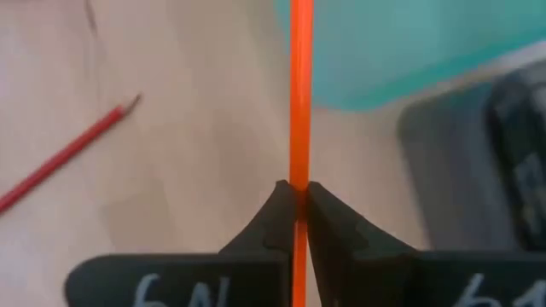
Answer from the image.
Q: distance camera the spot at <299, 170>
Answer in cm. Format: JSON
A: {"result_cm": 9.4}
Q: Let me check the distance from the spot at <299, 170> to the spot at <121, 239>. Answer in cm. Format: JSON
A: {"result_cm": 16.4}
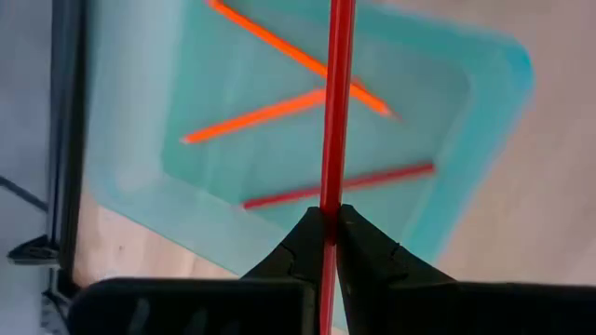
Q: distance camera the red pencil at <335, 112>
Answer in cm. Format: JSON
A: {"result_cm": 9.5}
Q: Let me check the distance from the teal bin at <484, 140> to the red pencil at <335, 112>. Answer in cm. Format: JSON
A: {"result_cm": 15.1}
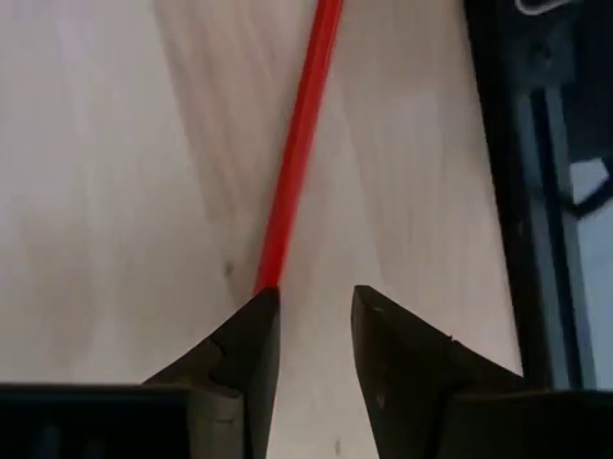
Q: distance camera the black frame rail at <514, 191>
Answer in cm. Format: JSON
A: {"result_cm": 13.4}
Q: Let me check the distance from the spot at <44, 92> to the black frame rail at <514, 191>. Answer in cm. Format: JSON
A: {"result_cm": 13.7}
